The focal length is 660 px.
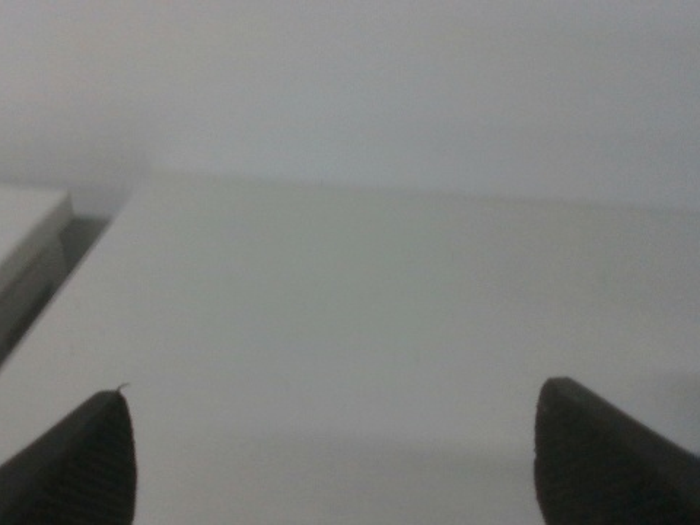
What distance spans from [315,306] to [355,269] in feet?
0.206

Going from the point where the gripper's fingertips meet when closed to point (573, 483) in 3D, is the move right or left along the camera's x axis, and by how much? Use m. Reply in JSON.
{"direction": "right", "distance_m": 0.036}

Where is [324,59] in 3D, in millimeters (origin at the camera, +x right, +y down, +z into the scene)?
(-22, -178, 577)

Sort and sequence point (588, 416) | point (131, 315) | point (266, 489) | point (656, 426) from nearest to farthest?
point (588, 416) → point (266, 489) → point (656, 426) → point (131, 315)

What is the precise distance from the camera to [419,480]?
0.330 metres

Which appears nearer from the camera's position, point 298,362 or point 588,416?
point 588,416

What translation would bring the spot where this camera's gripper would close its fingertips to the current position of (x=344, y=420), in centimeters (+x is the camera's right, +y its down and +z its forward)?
(-0.1, 5.8, 24.4)

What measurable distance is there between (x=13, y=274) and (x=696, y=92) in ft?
1.912

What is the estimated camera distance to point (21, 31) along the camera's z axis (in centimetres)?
57.3

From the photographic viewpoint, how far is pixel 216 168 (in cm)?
63.4

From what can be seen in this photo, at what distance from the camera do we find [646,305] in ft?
1.609

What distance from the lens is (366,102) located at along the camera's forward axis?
1.955 feet

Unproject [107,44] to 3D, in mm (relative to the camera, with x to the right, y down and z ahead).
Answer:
(-214, -193, 577)

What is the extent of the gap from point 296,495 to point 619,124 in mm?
454

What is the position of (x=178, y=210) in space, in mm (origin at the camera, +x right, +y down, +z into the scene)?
(-150, -45, 571)

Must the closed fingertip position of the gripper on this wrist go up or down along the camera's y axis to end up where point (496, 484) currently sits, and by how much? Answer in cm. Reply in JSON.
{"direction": "down", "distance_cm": 8.1}

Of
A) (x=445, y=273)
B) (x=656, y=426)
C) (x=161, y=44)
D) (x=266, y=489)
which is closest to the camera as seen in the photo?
(x=266, y=489)

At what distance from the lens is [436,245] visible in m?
0.545

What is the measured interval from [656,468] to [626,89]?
0.566 metres

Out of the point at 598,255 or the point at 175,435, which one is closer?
the point at 175,435

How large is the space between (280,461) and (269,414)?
33 millimetres

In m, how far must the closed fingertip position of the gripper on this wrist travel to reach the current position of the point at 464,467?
0.240

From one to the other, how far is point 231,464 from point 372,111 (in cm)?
36.9

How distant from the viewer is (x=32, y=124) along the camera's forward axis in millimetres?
618

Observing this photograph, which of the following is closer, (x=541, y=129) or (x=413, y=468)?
(x=413, y=468)

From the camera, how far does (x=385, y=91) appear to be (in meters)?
0.590

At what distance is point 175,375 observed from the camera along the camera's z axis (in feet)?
1.254
